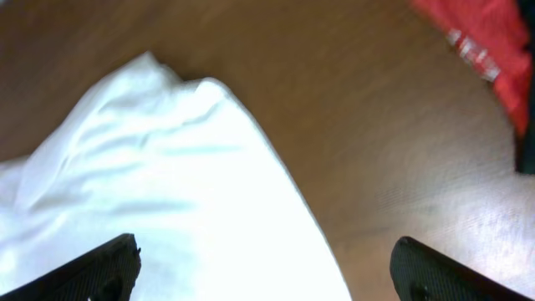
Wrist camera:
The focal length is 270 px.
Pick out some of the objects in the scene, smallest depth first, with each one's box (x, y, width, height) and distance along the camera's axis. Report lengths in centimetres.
red fabric: [412, 0, 120, 136]; 22.1 cm
white cloth: [0, 54, 350, 247]; 30.7 cm

